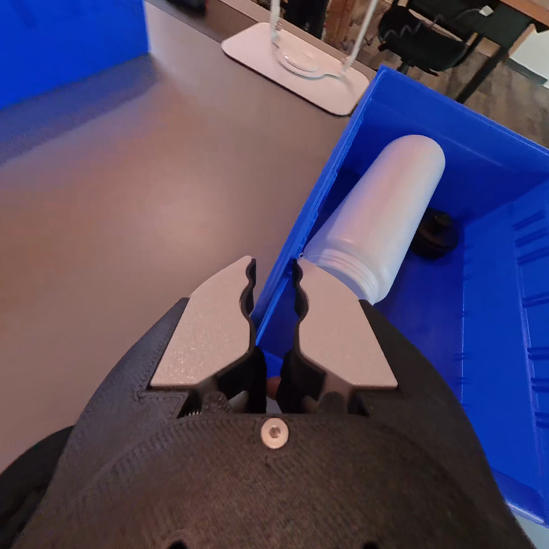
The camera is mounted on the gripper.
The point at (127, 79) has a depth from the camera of 11.1 in.
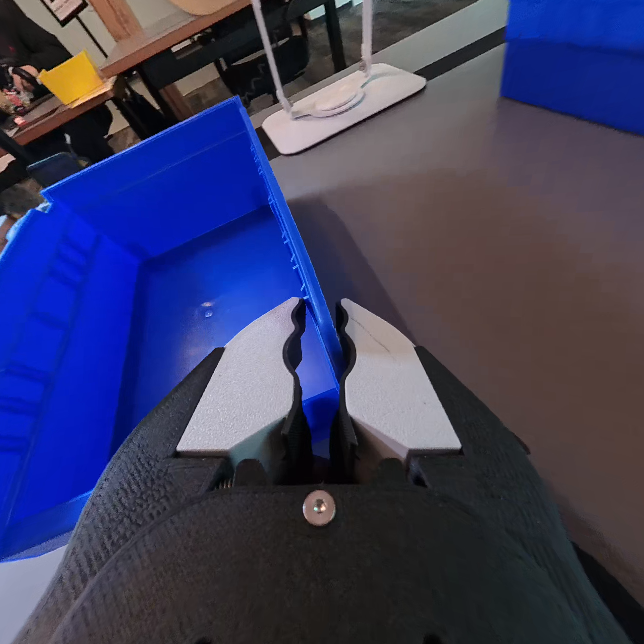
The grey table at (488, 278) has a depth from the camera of 7.7 in.
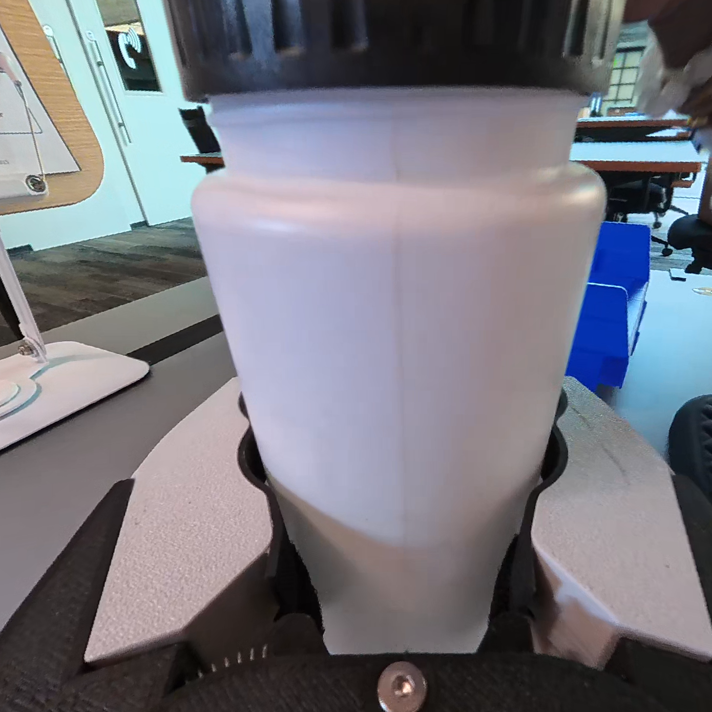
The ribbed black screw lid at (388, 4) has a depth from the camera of 1.7 in.
